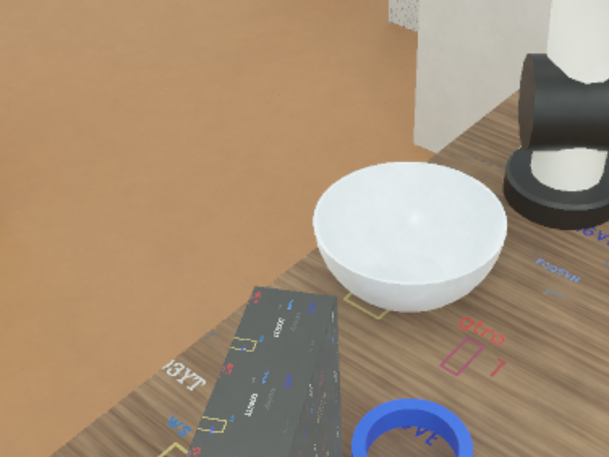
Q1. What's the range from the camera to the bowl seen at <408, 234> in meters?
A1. around 0.903 metres

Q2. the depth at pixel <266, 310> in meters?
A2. around 0.550 metres

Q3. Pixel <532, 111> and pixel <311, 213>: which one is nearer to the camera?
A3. pixel <532, 111>

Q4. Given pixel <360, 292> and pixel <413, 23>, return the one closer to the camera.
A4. pixel <360, 292>

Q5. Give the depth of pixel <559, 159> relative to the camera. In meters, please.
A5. around 0.890 metres

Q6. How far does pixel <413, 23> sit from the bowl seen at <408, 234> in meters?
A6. around 1.932 metres

